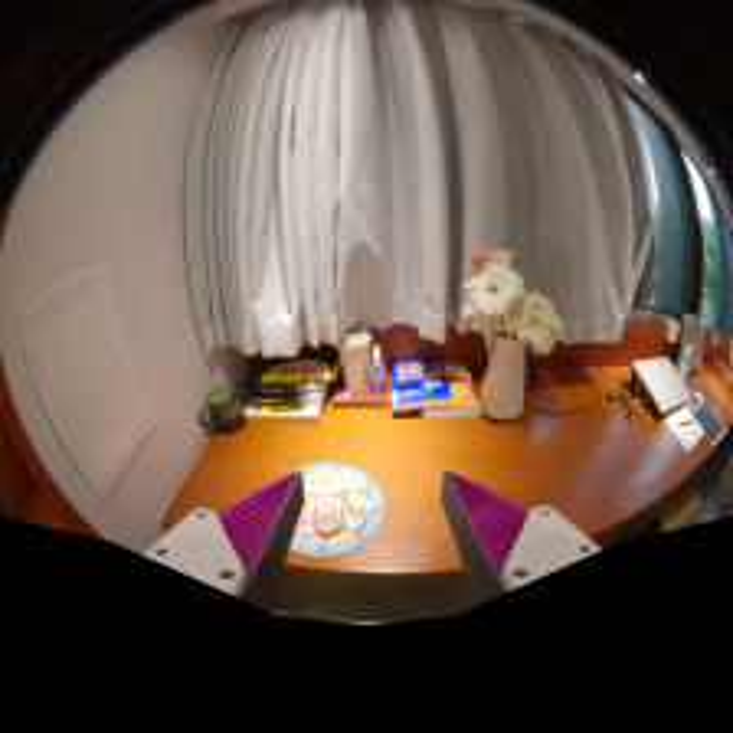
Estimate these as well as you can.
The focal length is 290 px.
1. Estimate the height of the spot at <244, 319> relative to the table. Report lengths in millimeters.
282 millimeters
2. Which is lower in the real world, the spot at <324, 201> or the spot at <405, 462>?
the spot at <405, 462>
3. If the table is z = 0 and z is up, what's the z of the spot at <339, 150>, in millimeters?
626 millimeters
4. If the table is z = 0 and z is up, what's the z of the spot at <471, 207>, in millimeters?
487 millimeters
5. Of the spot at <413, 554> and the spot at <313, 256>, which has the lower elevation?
the spot at <413, 554>
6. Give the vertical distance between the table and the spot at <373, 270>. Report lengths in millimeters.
340 millimeters
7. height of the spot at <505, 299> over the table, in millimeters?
315 millimeters
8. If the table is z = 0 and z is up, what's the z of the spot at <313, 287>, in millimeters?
325 millimeters
